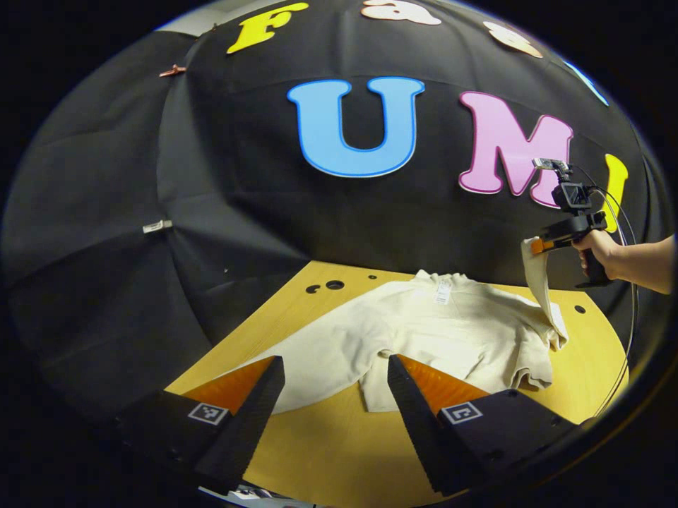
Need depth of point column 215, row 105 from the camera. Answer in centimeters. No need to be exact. The depth is 49 cm.
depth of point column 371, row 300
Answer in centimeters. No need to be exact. I'd say 54 cm.
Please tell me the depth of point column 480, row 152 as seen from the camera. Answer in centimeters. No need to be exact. Close to 40 cm.
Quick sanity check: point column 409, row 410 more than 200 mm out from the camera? No
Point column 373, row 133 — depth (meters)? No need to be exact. Somewhere near 0.46 m.
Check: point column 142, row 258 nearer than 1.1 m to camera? Yes
